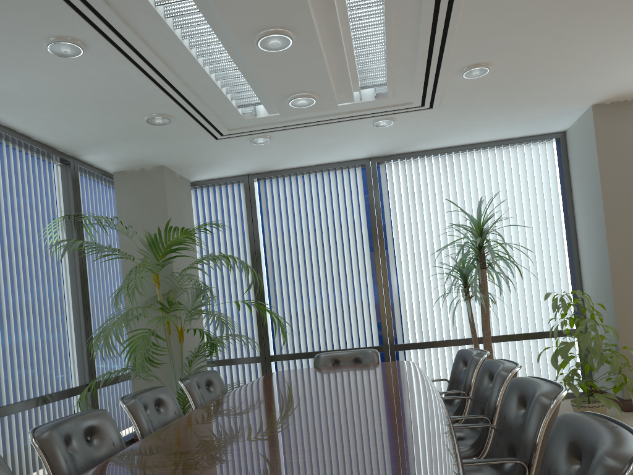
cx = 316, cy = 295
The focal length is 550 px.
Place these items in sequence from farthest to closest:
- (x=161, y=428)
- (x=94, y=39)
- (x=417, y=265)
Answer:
(x=417, y=265) → (x=94, y=39) → (x=161, y=428)

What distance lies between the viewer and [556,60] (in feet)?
14.0

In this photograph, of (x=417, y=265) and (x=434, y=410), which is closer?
(x=434, y=410)

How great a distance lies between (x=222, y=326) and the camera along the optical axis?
15.5 feet

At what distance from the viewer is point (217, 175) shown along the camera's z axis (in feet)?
22.0

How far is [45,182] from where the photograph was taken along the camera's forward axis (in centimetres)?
521

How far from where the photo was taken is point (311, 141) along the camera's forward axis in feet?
18.7

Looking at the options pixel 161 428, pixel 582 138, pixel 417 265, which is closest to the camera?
pixel 161 428

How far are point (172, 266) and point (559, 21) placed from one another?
168 inches

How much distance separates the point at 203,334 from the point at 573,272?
4.22 metres

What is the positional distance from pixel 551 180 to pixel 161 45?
475 centimetres

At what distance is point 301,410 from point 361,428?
634mm

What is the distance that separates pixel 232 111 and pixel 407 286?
9.95 ft

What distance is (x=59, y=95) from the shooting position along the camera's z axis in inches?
158

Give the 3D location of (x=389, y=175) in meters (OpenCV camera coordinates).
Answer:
(0.88, -1.46, 6.64)

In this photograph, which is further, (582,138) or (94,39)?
(582,138)

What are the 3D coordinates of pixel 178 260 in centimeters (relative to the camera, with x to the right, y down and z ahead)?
(-157, -40, 618)

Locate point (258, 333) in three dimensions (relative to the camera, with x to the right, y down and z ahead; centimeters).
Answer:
(-72, 47, 673)

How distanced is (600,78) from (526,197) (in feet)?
5.97

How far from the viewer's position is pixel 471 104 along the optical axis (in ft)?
16.6

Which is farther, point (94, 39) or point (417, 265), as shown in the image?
point (417, 265)

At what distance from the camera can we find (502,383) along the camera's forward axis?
3.02 meters

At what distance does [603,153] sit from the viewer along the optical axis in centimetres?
538
